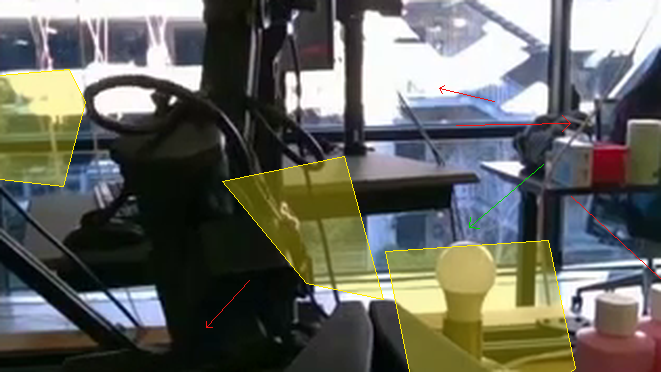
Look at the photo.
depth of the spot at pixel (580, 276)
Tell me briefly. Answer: Estimated at 3.73 meters.
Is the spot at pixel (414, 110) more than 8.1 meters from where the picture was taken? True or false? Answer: False.
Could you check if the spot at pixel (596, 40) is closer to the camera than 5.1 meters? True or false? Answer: True.
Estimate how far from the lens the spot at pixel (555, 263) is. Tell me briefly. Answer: Somewhere near 3.80 meters.
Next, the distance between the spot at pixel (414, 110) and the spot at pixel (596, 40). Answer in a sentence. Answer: The distance is about 1.04 meters.
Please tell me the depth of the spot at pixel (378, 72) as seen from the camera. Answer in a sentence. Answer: Its depth is about 3.62 meters.
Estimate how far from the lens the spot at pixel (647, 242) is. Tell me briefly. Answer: 3.00 meters or so.
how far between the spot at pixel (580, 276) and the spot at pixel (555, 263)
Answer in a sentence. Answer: The distance is about 0.15 meters.
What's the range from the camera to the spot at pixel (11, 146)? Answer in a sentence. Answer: The camera is 3.57 meters from the spot at pixel (11, 146).
